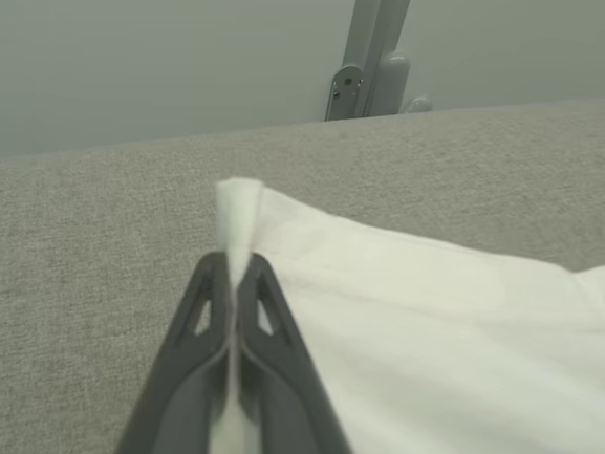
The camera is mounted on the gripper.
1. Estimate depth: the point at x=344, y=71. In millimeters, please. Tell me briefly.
The estimated depth of the point at x=344, y=71 from the camera is 606 millimeters.
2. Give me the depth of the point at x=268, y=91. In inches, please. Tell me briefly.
Relative to the camera, the point at x=268, y=91 sits at a depth of 23.2 inches.
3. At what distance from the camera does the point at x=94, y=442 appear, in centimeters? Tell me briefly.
In camera coordinates, the point at x=94, y=442 has a depth of 13.8 centimeters.
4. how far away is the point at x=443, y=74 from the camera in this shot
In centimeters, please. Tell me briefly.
Relative to the camera, the point at x=443, y=74 sits at a depth of 67.0 centimeters.
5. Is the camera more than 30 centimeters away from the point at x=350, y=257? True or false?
false
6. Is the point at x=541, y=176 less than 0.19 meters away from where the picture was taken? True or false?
false
